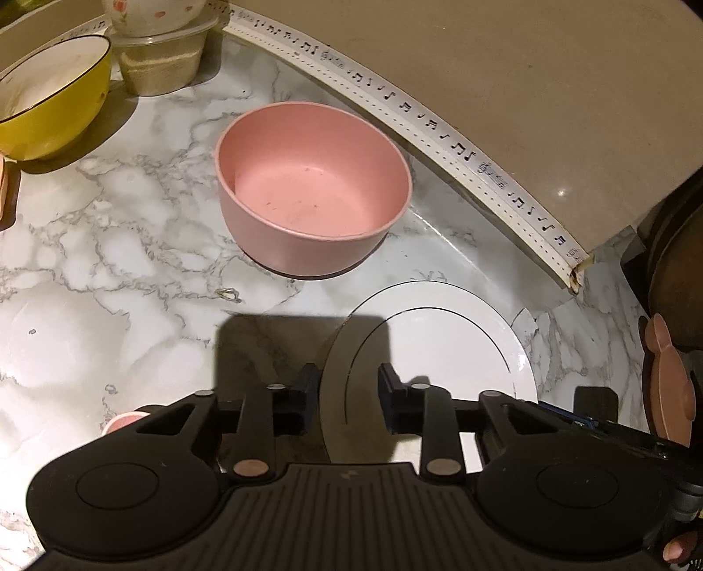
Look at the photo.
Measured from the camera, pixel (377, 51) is 19.0 cm away.
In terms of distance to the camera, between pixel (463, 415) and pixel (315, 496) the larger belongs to pixel (463, 415).
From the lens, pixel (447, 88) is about 18.2 cm away.
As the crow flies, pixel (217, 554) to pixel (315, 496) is 2.2 cm.
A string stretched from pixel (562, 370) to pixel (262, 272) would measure 25.7 cm.
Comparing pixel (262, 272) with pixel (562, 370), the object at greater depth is pixel (562, 370).
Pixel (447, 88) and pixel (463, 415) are 19.8 cm apart.
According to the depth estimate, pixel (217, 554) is 3.5 cm from the camera.
